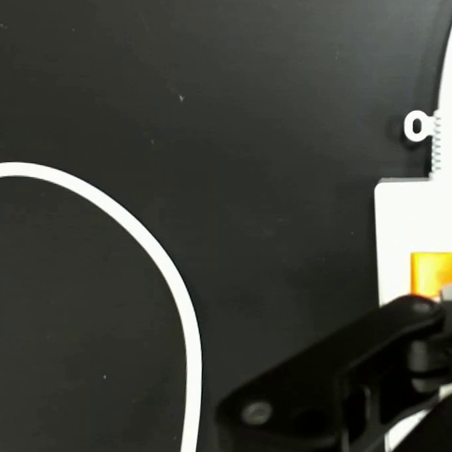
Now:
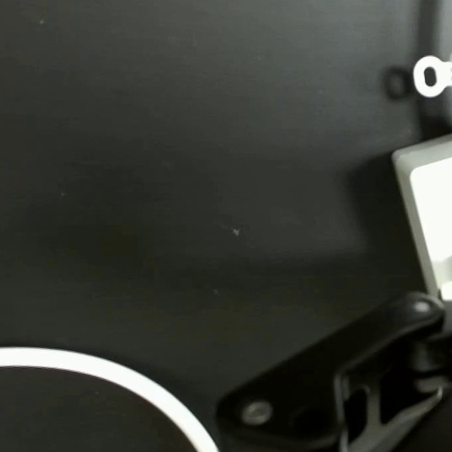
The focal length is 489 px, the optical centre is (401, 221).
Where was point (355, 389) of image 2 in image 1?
on the gripper
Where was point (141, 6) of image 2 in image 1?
out of view
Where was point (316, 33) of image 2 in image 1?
out of view
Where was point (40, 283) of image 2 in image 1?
[35, 86]
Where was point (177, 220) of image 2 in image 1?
[142, 68]
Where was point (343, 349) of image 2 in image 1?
on the gripper
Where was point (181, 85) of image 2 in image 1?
out of view
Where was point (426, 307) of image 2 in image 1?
on the gripper
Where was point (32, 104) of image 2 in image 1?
out of view
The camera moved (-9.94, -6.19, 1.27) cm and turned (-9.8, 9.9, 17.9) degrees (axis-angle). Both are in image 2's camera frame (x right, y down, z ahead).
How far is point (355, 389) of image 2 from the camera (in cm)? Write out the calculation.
Same point in image 1: it moves with the camera, so can't triangulate
Depth by eye: about 9.8 cm
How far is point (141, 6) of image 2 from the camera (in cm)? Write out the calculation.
Same point in image 1: out of view, so can't triangulate
Depth by eye: about 16.1 cm
